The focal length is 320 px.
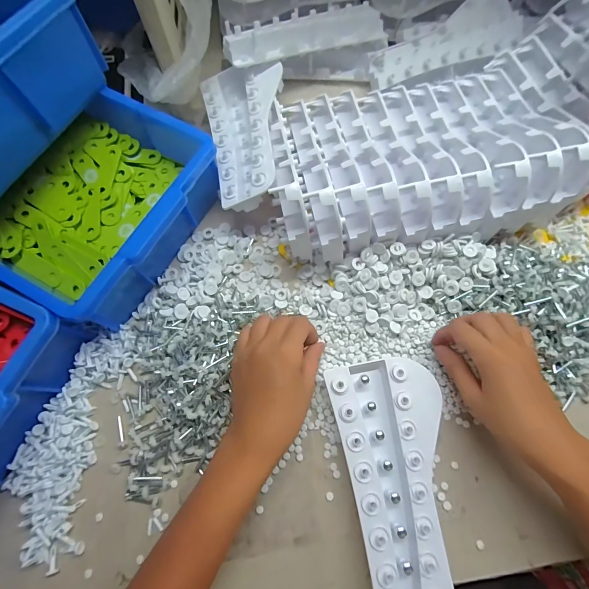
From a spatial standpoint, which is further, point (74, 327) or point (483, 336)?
point (74, 327)

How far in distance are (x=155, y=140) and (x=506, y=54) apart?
481 mm

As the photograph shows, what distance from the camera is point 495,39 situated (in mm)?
464

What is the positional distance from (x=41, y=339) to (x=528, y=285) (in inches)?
20.12

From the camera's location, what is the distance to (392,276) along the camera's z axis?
379mm

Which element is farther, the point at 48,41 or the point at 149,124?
the point at 149,124

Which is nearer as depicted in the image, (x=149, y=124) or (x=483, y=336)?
(x=483, y=336)

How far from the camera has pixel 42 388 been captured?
0.33m

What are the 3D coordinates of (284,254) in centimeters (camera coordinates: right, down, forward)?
(-1.4, -5.2, 41.8)

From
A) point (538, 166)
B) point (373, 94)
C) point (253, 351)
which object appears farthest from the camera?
point (373, 94)

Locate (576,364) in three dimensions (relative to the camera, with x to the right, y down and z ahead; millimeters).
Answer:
(312, 77, 354)

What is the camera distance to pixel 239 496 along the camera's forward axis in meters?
0.27

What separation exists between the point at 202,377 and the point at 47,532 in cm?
20.7

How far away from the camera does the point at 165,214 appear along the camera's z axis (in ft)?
1.11

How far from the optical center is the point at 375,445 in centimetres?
33.6

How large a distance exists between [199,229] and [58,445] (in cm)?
28.7

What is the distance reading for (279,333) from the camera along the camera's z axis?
0.30m

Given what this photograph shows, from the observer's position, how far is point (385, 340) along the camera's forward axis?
38.1 cm

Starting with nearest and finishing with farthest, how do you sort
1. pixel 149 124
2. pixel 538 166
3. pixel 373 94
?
pixel 538 166 → pixel 149 124 → pixel 373 94

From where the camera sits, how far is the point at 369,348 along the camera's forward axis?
1.249 ft

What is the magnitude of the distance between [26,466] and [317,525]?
0.30m

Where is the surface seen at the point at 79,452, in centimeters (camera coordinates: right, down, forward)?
(-22.7, 16.7, 33.8)

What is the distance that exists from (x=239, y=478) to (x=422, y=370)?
21.0 cm
